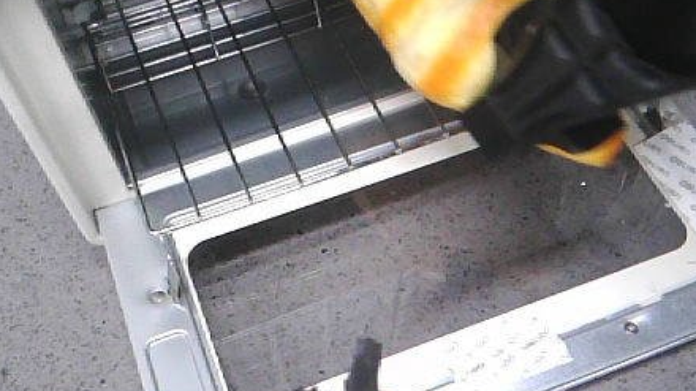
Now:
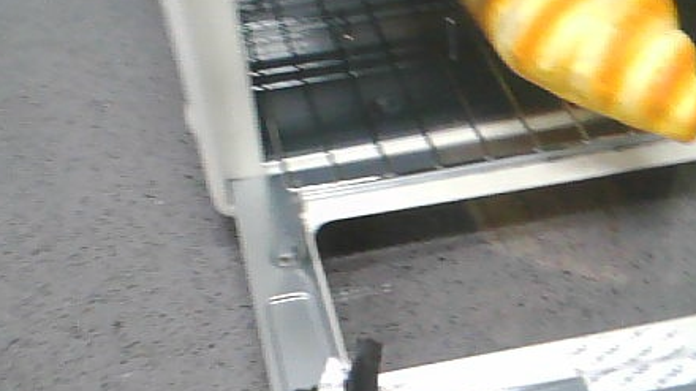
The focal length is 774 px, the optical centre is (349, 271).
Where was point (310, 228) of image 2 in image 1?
[182, 254]
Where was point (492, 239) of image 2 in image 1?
[373, 221]
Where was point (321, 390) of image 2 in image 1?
out of view
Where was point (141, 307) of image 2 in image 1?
[27, 349]
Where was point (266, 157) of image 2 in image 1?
[126, 178]
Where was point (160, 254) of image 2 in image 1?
[39, 286]
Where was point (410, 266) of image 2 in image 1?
[292, 264]
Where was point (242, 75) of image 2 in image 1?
[75, 117]
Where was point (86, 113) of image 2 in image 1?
out of view
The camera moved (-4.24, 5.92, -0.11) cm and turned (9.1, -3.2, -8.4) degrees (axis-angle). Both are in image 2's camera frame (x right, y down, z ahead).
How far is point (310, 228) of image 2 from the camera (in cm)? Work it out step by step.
Same point in image 1: (182, 254)
Lens distortion: small
With the camera's turn undone = (182, 254) rotated by (-9.1, 3.2, 8.4) degrees = (221, 356)
Shift in y = 356 - 228 = 128 px
Pixels from centre = 356 - 271 = 85 px
Depth = (focal length × move down - pixels from centre × move ahead) / shift = (774 × 5.92 - 85 × (-0.11)) / 128 = (4582.08 - (-9.35)) / 128 = 4591.43 / 128 = 35.9 cm
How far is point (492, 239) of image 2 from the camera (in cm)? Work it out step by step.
Same point in image 1: (373, 221)
Lens distortion: small
With the camera's turn undone = (373, 221) rotated by (-9.1, 3.2, 8.4) degrees = (415, 351)
Shift in y = 351 - 239 = 112 px
Pixels from centre = 351 - 271 = 80 px
Depth = (focal length × move down - pixels from centre × move ahead) / shift = (774 × 5.92 - 80 × (-0.11)) / 112 = (4582.08 - (-8.8)) / 112 = 4590.88 / 112 = 41.0 cm
